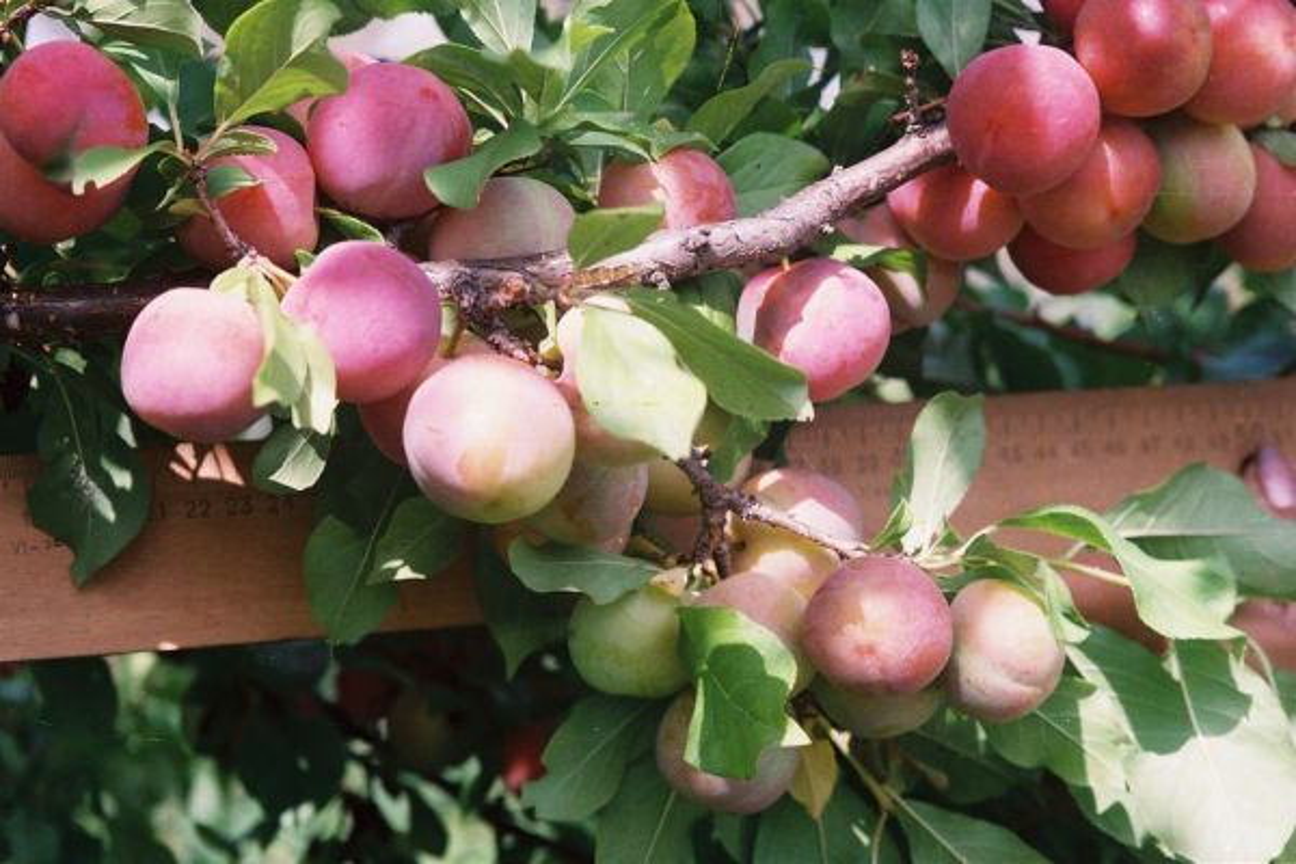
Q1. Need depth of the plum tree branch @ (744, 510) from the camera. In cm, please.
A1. 55.8 cm

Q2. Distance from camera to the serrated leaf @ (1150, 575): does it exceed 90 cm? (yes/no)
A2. no

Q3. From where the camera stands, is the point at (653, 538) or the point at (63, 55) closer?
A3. the point at (63, 55)

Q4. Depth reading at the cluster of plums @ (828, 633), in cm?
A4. 53.5 cm

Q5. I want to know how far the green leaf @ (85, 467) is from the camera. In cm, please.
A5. 58.8 cm

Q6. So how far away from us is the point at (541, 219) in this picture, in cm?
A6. 54.8 cm

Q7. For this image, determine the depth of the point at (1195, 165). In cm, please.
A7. 62.6 cm

